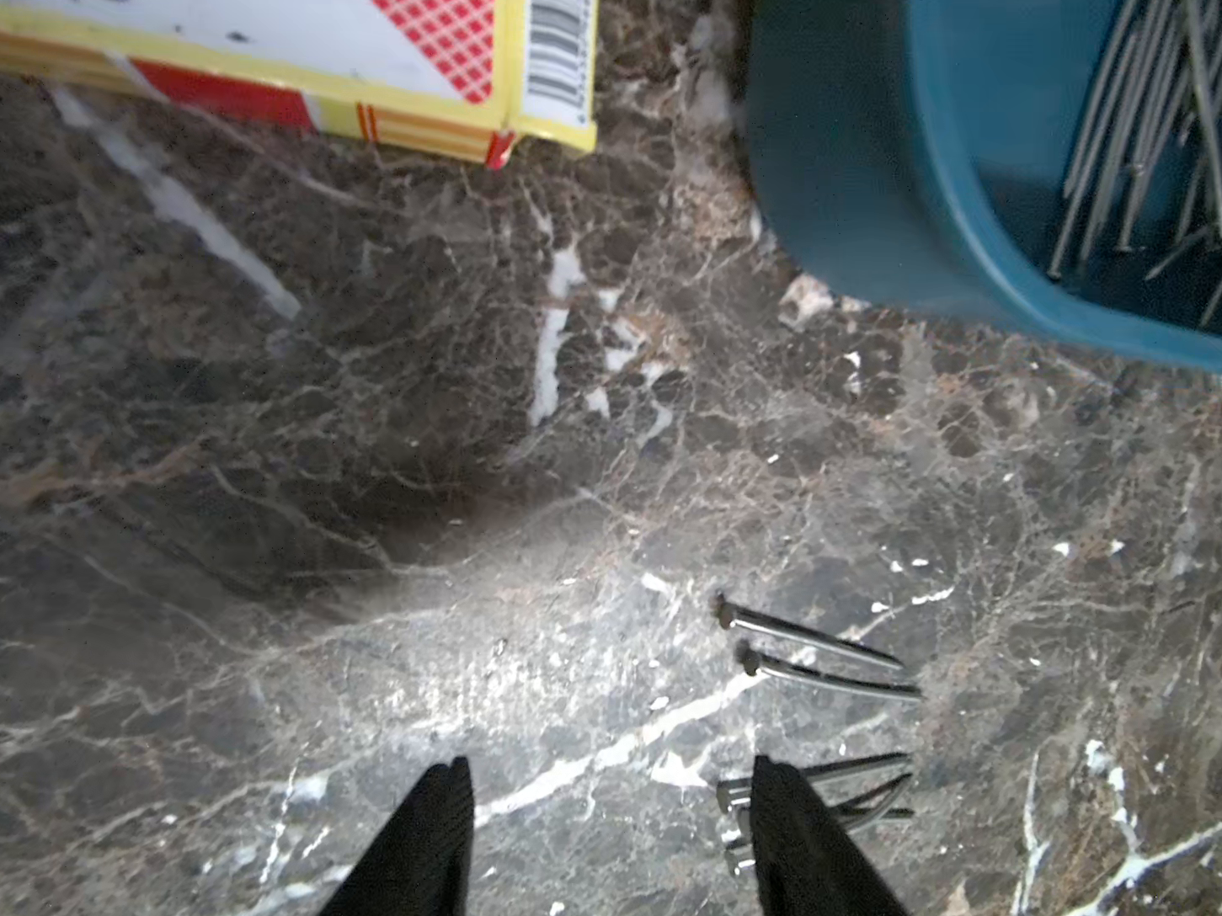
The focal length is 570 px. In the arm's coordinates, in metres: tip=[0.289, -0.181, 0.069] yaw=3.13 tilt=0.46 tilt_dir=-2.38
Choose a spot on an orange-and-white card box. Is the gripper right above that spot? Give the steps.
Orange-and-white card box: pixel (259, 48)
Spot straight below the gripper: (545, 647)
Error right in the image ≈ -0.049 m
Error up in the image ≈ 0.112 m
Image right, in the arm's axes = (cos(yaw), sin(yaw)) = (cos(3.13), sin(3.13)) = (-1.000, 0.012)
Image up, in the arm's axes = (-sin(yaw), cos(yaw)) = (-0.012, -1.000)
Move = error right * image right + error up * image up = -0.049 * (-1.000, 0.012) + 0.112 * (-0.012, -1.000) = (0.048, -0.113) m
New position = tip + move = (0.289, -0.181) + (0.048, -0.113) = (0.337, -0.294) m
Distance to move = sqrt(0.048^2 + (-0.113)^2) = 0.123 m
Lined up (within 0.02 m)? 0.123 >= 0.02, so no
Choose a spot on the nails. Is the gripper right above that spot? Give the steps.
Nails: pixel (1185, 109)
Spot straight below the gripper: (545, 647)
Error right in the image ≈ 0.203 m
Error up in the image ≈ 0.140 m
Image right, in the arm's axes = (cos(yaw), sin(yaw)) = (cos(3.13), sin(3.13)) = (-1.000, 0.012)
Image up, in the arm's axes = (-sin(yaw), cos(yaw)) = (-0.012, -1.000)
Move = error right * image right + error up * image up = 0.203 * (-1.000, 0.012) + 0.140 * (-0.012, -1.000) = (-0.205, -0.138) m
New position = tip + move = (0.289, -0.181) + (-0.205, -0.138) = (0.084, -0.319) m
Distance to move = sqrt((-0.205)^2 + (-0.138)^2) = 0.247 m
Lined up (within 0.02 m)? 0.247 >= 0.02, so no
